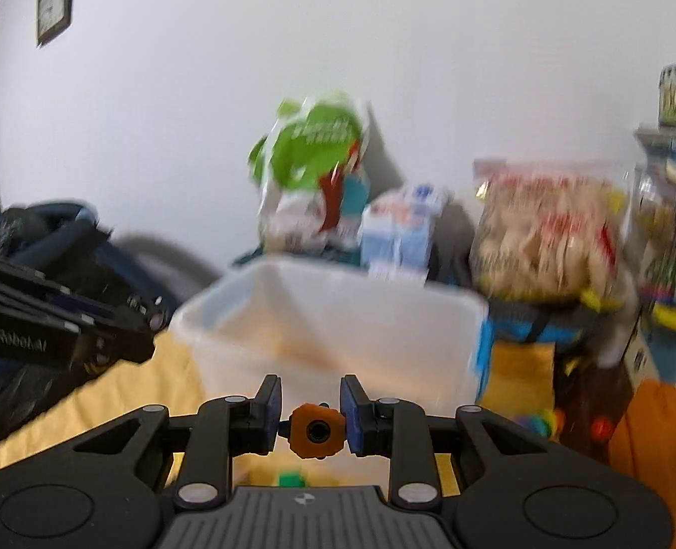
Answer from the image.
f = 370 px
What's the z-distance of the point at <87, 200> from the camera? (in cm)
It's 110.8 centimeters away.
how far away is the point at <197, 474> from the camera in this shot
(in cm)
Somewhere near 5.8 centimeters.
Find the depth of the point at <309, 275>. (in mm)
442 millimeters, roughly.
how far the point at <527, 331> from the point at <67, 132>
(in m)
Approximately 1.485 meters.
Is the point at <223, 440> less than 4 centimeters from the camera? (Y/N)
N.
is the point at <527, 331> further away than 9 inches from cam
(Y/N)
Y.
